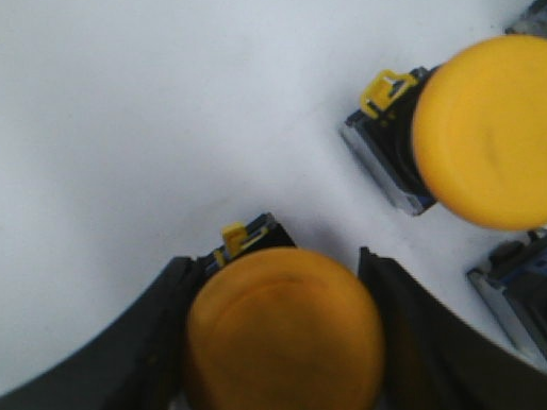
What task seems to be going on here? picking up or sorting small parts
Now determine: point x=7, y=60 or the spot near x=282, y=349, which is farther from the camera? point x=7, y=60
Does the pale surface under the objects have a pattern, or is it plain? plain, with no clear pattern
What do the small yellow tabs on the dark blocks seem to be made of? plastic
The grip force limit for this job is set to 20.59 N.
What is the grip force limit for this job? The grip force limit is 20.59 N.
